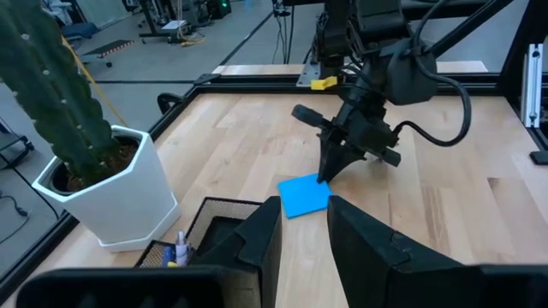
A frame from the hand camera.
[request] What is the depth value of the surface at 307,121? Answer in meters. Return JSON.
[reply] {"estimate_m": 0.403}
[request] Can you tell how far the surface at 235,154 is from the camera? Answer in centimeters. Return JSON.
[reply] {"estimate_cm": 55.1}
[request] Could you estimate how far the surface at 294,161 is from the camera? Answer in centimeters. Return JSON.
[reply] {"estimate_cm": 51.1}
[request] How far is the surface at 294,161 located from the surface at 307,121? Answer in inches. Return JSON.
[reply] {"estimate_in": 4.9}
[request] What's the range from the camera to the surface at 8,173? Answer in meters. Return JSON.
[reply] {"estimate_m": 2.113}
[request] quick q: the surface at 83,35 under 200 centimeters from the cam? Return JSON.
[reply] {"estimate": false}
